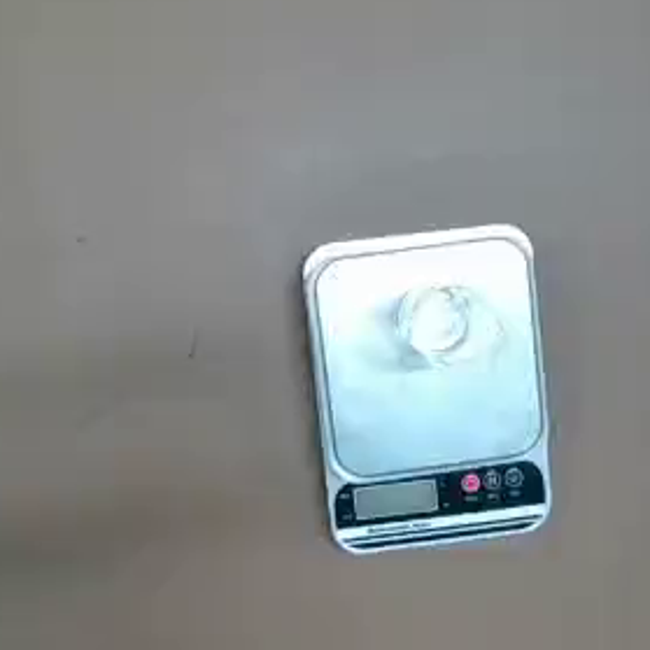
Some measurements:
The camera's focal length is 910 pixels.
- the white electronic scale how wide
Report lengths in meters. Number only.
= 0.147
